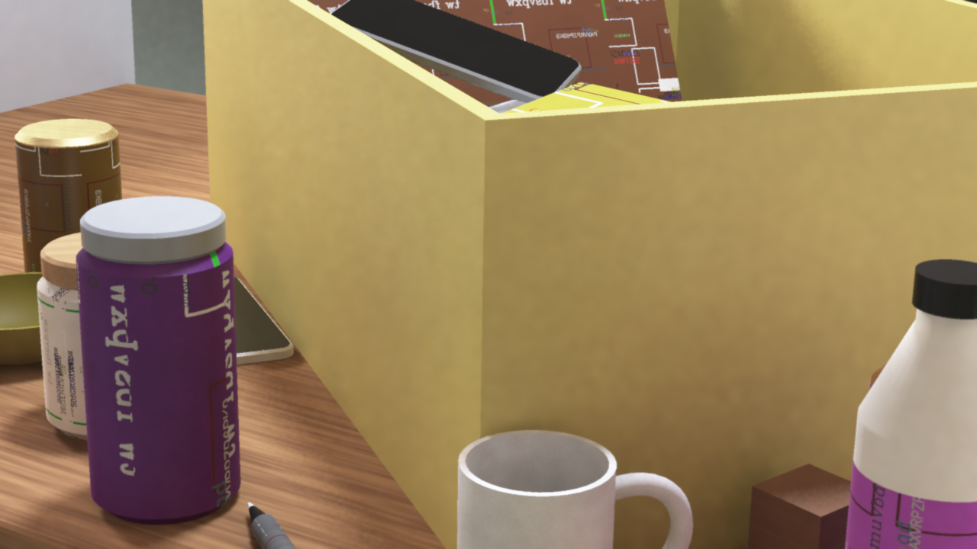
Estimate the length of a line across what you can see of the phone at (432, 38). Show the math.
Physical span ≈ 15.6 cm
Edge pixels: (342, 5), (566, 87)
Apparent span = √((566 − 342)² + (87 − 5)²) = 239 px
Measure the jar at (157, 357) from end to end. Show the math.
Physical span ≈ 16.1 cm
Edge pixels: (152, 196), (163, 524)
Apparent span = √((163 − 152)² + (524 − 196)²) = 328 px
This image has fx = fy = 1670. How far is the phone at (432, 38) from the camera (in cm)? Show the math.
Depth = focal length × physical span ÷ apparent span = 1670 × 15.6 ÷ 239 = 109.0 cm
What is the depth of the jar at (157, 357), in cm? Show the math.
Depth = focal length × physical span ÷ apparent span = 1670 × 16.1 ÷ 328 = 82.0 cm
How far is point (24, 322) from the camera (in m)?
1.07
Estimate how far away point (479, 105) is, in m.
0.72
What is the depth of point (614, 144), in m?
0.72
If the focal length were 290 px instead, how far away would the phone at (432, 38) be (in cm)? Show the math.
Depth = focal length × physical span ÷ apparent span = 290 × 15.6 ÷ 239 = 18.9 cm
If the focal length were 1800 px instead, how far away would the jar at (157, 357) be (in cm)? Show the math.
Depth = focal length × physical span ÷ apparent span = 1800 × 16.1 ÷ 328 = 88.4 cm
